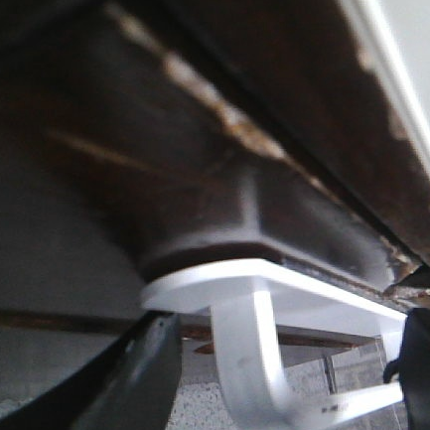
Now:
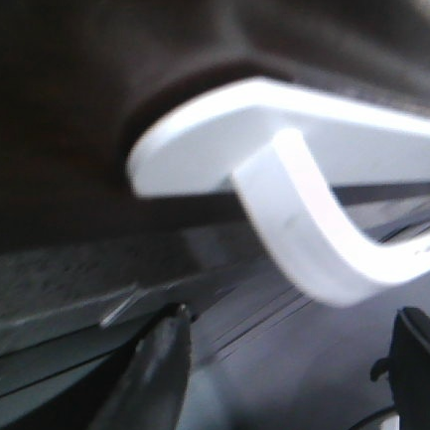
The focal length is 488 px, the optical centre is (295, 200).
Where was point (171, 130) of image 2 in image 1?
moved
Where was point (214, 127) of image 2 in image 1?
moved
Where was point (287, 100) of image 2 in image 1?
moved
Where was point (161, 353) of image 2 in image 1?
on the gripper
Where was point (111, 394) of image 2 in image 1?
on the gripper
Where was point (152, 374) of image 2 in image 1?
on the gripper
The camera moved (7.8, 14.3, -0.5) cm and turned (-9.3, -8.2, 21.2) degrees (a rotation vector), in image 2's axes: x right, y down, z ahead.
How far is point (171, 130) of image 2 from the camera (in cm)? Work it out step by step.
Match in image 1: it moved, so can't triangulate
Estimated depth ≈ 6.9 cm
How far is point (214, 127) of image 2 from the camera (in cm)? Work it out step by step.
Match in image 1: it moved, so can't triangulate
Estimated depth ≈ 7.1 cm
